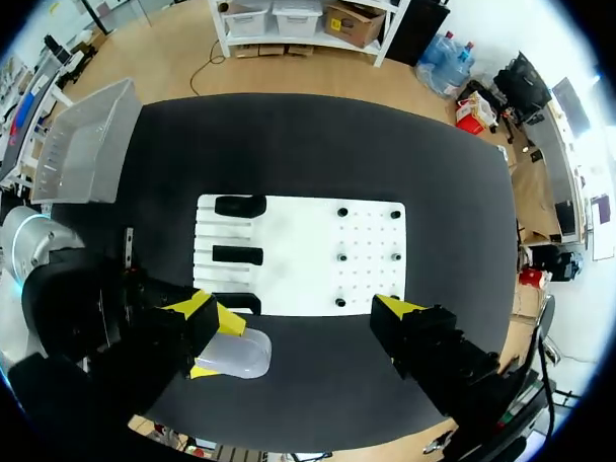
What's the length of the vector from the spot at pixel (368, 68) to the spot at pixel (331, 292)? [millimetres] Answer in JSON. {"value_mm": 1631}
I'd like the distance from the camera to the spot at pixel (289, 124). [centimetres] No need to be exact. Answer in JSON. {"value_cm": 30}
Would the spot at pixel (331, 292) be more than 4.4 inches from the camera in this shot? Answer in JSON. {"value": true}
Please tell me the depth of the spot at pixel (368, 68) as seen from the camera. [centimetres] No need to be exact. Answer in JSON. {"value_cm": 120}
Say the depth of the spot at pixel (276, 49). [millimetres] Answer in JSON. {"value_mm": 1109}
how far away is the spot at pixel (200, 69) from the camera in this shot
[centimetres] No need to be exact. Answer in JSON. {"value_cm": 109}
